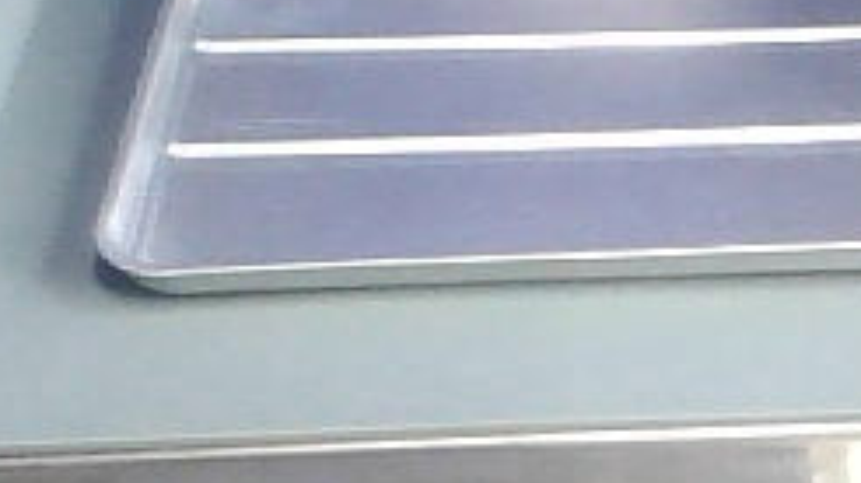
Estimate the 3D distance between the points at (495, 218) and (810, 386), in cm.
8.3
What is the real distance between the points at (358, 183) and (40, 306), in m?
0.08
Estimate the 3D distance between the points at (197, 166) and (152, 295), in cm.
4.6
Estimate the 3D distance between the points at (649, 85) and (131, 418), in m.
0.15
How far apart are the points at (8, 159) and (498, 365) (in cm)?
14.1
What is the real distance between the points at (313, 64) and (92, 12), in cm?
7.4
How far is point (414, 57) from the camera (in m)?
0.44
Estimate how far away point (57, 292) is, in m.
0.37
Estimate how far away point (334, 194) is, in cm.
39.4
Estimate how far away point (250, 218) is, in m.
0.39
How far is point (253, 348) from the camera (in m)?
0.36
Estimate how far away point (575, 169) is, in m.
0.40
